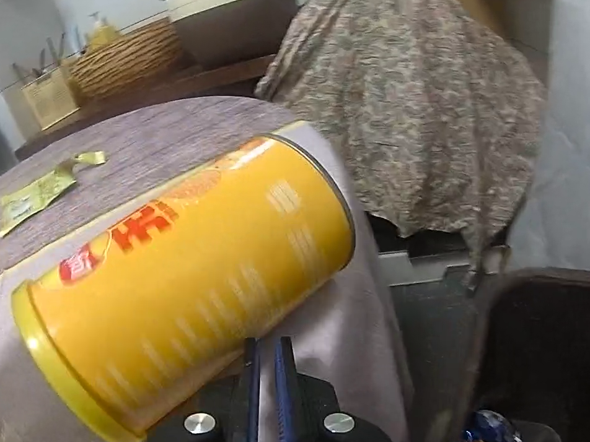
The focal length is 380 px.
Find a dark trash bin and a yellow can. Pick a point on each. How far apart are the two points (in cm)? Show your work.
Dark trash bin: pixel (574, 379), depth ≈ 33.4 cm
Yellow can: pixel (190, 286), depth ≈ 10.9 cm
Offset in the image plane ≈ 42.6 cm
Depth offset = 33.4 - 10.9 = 22.5 cm
Total distance = sqrt(offset in the image plane^2 + depth offset^2) = sqrt(42.6^2 + 22.5^2) = 48.2 cm
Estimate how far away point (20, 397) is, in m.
0.160
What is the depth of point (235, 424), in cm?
8.1
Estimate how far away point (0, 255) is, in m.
0.306
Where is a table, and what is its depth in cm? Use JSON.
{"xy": [347, 389], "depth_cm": 13.0}
